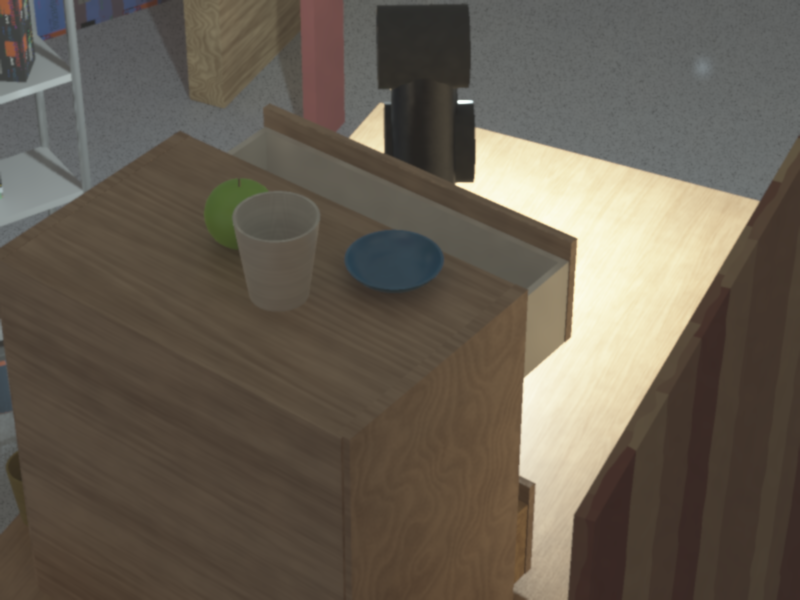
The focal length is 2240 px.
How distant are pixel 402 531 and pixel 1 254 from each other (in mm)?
510

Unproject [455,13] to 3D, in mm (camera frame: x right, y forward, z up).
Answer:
(68, 2727, 350)

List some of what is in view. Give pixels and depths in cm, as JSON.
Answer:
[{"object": "bowl", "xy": [394, 260], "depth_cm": 232.6}]

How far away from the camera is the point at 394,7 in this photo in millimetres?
2738

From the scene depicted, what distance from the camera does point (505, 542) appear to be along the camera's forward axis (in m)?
2.490

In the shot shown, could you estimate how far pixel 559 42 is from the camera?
16.874ft

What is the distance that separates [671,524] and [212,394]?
18.85 inches

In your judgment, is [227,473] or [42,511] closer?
[227,473]

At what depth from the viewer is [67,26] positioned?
3627 millimetres

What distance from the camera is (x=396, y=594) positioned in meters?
2.318

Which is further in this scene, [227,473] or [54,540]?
[54,540]

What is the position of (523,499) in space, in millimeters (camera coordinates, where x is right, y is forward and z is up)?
(142, 2564, -229)

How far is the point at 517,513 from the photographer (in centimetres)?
255.2

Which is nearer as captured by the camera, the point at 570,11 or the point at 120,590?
the point at 120,590

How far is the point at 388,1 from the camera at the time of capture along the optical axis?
17.346 feet

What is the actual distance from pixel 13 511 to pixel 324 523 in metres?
1.813

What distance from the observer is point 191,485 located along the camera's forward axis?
231.4cm

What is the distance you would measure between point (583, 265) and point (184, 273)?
3.133ft
